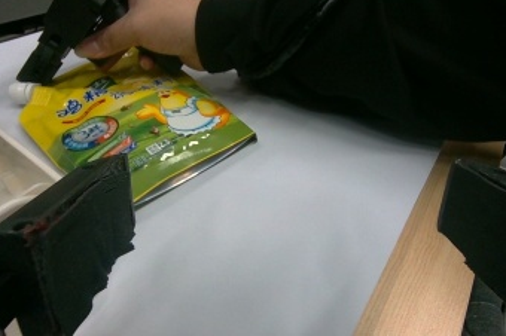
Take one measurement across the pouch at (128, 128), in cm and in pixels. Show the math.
Physical span ~ 14.5 cm
Endpoints: (45, 153), (220, 102)
Span in pixels = sqrt((220 - 45)**2 + (153 - 102)**2) = 182 px
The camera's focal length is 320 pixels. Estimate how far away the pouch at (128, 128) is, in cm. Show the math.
Distance = focal length * physical span / span in pixels = 320 * 14.5 / 182 = 25.5 cm
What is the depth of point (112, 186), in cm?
7.7
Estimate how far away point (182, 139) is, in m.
0.24
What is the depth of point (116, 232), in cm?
7.9
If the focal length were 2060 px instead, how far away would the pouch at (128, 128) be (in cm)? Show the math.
Distance = focal length * physical span / span in pixels = 2060 * 14.5 / 182 = 164.1 cm
